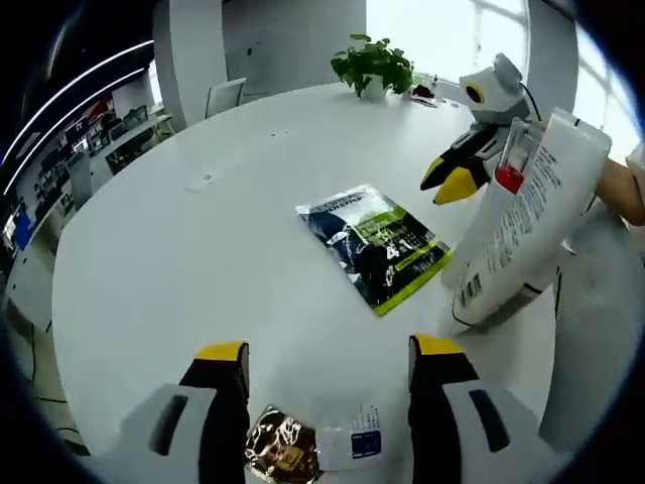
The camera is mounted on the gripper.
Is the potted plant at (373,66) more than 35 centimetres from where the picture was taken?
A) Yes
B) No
A
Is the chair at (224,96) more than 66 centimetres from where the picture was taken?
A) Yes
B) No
A
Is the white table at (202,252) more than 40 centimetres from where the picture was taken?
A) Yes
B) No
B
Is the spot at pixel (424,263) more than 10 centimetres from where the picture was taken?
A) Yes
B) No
A
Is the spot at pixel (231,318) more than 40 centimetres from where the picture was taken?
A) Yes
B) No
B
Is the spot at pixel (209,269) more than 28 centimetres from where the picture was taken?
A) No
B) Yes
A
